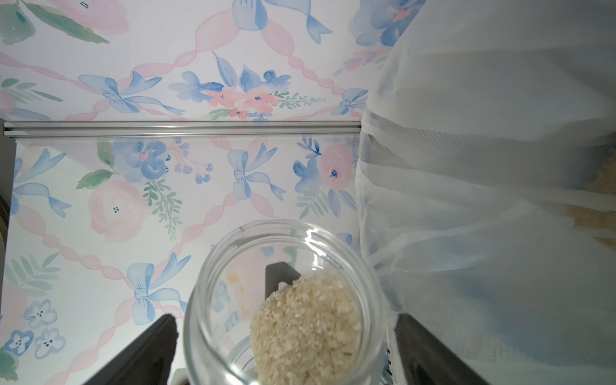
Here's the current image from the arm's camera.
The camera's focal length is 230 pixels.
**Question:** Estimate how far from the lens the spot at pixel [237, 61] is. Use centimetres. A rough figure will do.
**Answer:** 43

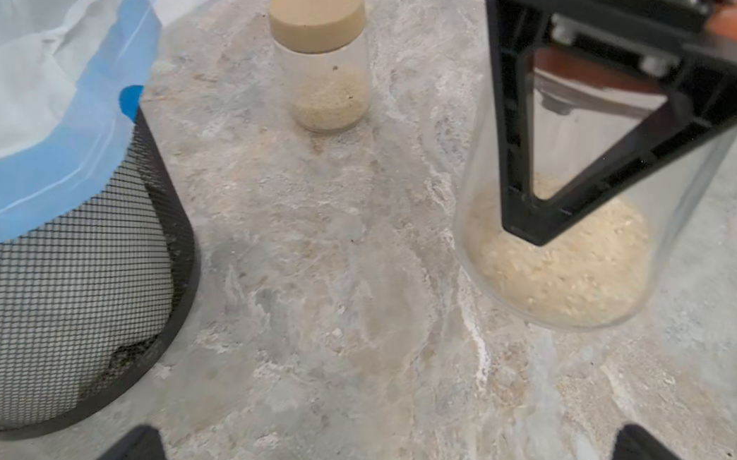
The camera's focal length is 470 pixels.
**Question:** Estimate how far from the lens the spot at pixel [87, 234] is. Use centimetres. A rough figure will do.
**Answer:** 25

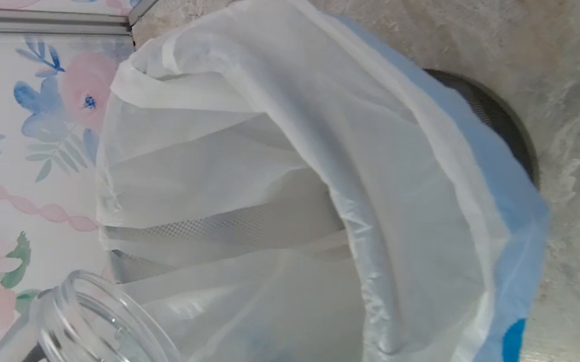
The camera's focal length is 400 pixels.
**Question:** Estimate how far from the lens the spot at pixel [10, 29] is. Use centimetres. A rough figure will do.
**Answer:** 61

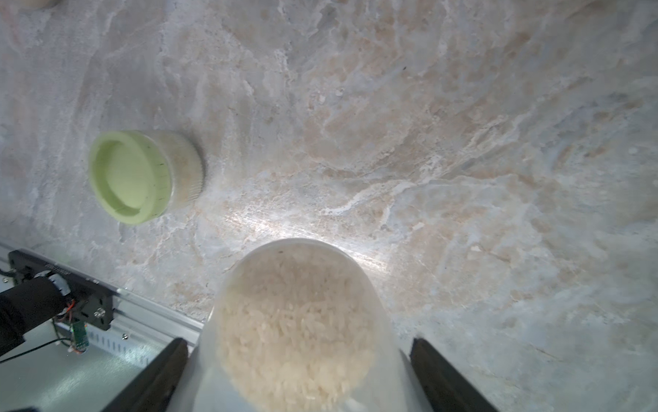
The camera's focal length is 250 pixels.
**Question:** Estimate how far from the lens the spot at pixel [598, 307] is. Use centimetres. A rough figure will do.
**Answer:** 24

